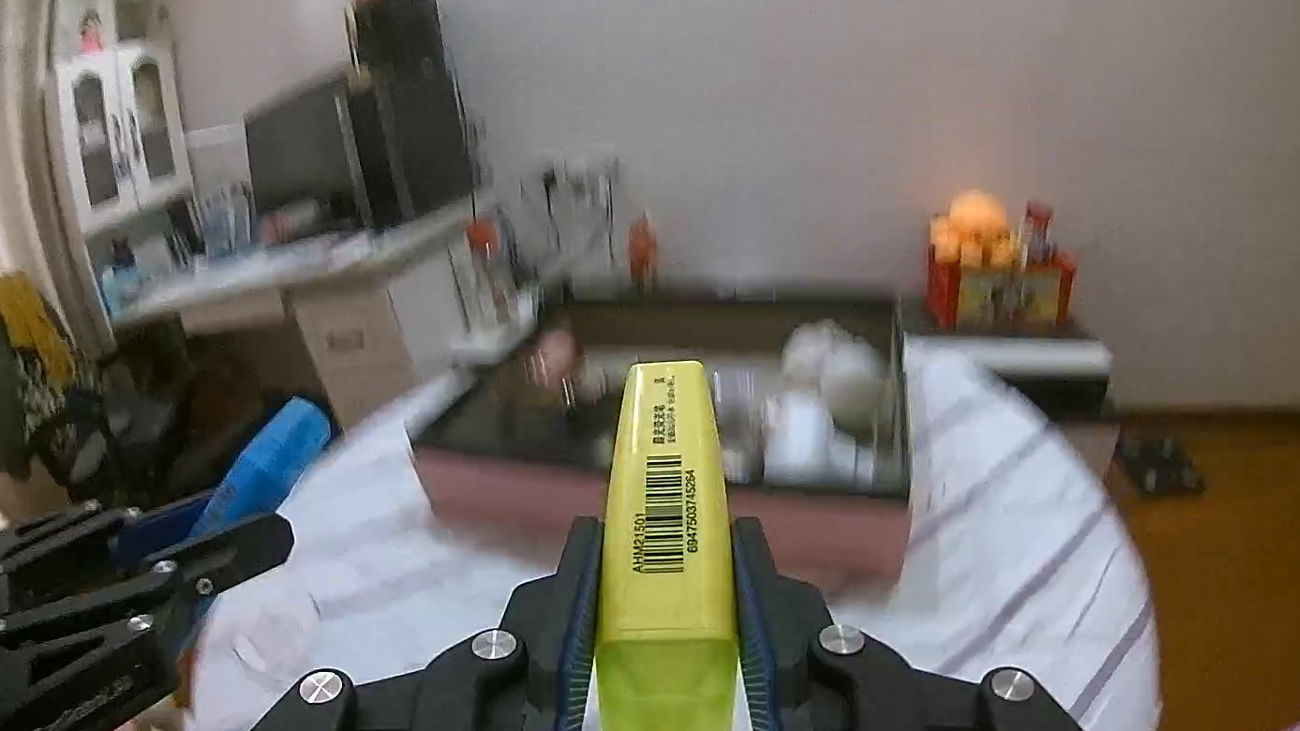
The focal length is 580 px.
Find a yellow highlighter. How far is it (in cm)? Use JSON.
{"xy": [664, 643], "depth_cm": 8.8}
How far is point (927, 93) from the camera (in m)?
1.08
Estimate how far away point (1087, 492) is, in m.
0.27
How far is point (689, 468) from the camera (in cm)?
11.6
